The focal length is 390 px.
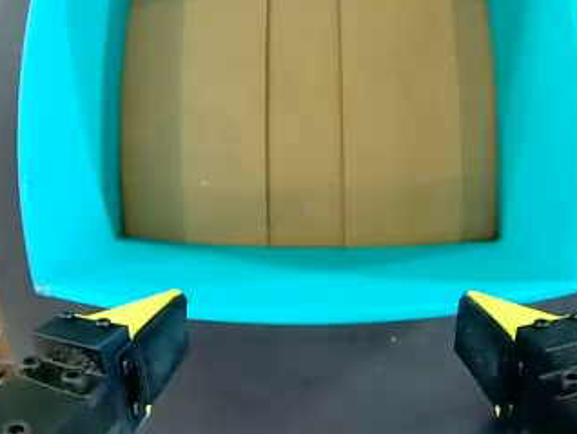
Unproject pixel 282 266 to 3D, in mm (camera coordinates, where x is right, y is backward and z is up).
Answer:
(-5, -296, -38)

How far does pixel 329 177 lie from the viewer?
0.330m

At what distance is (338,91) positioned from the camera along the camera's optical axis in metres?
0.317

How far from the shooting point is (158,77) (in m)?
0.328

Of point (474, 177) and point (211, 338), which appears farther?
point (211, 338)

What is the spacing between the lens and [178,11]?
0.315 metres

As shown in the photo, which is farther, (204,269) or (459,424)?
(459,424)

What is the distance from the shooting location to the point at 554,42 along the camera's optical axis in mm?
198

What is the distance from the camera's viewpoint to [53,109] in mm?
239

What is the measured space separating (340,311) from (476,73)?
24.9 cm

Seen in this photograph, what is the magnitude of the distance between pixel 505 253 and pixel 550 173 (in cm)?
8.8

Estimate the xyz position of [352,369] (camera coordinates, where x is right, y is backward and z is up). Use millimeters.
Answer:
(61, -366, -157)

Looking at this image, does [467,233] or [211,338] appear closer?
[467,233]

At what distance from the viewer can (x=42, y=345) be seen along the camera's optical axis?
7.0 cm

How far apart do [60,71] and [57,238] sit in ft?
0.409

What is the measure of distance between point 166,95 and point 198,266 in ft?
0.522

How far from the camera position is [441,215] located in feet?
1.075

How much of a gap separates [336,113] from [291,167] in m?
0.062

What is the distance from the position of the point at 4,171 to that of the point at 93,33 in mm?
224

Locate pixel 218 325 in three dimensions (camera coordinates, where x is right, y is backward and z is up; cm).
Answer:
(-7.0, -36.9, -11.0)

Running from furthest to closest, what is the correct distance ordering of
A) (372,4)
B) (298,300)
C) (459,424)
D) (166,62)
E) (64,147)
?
(459,424) > (166,62) > (372,4) > (64,147) > (298,300)

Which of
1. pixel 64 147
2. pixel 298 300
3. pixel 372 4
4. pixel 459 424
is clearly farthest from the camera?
pixel 459 424

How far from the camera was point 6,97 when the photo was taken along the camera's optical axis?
353 mm
